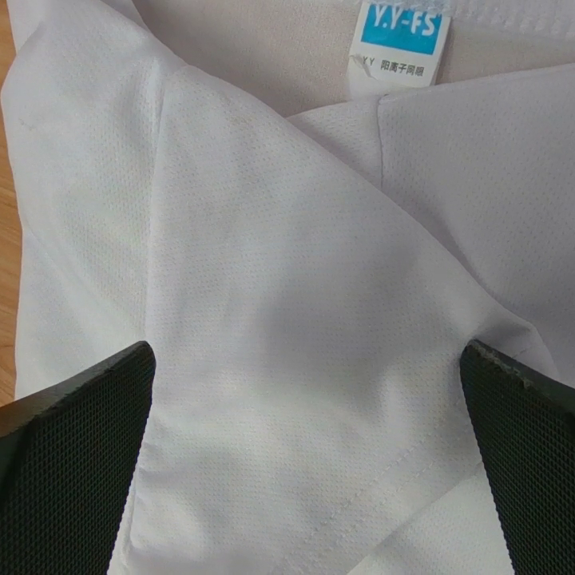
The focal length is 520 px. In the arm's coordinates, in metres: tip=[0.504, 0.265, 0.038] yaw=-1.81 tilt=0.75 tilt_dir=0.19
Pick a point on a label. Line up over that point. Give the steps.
Label: at (399, 41)
Spot straight below the gripper: (318, 339)
Error right in the picture ≈ 0.021 m
Error up in the picture ≈ 0.083 m
Picture right, in the arm's axes = (cos(yaw), sin(yaw)) = (cos(-1.81), sin(-1.81)) = (-0.237, -0.972)
Picture up, in the arm's axes = (-sin(yaw), cos(yaw)) = (0.972, -0.237)
Move = error right · picture right + error up · picture up = 0.021 · (-0.237, -0.972) + 0.083 · (0.972, -0.237) = (0.076, -0.040) m
Goal = tip + move = (0.504, 0.265) + (0.076, -0.040) = (0.580, 0.225) m
Distance to move = √(0.076² + (-0.040)²) = 0.086 m
Already lined up (within 0.02 m)? 0.086 ≥ 0.02, so no
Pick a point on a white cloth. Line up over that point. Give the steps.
White cloth: at (559, 212)
Spot straight below the gripper: (318, 339)
Error right in the picture ≈ 0.063 m
Error up in the picture ≈ 0.038 m
Picture right, in the arm's axes = (cos(yaw), sin(yaw)) = (cos(-1.81), sin(-1.81)) = (-0.237, -0.972)
Picture up, in the arm's axes = (-sin(yaw), cos(yaw)) = (0.972, -0.237)
Move = error right · picture right + error up · picture up = 0.063 · (-0.237, -0.972) + 0.038 · (0.972, -0.237) = (0.022, -0.070) m
Goal = tip + move = (0.504, 0.265) + (0.022, -0.070) = (0.526, 0.195) m
Distance to move = √(0.022² + (-0.070)²) = 0.073 m
Already lined up (within 0.02 m)? 0.073 ≥ 0.02, so no
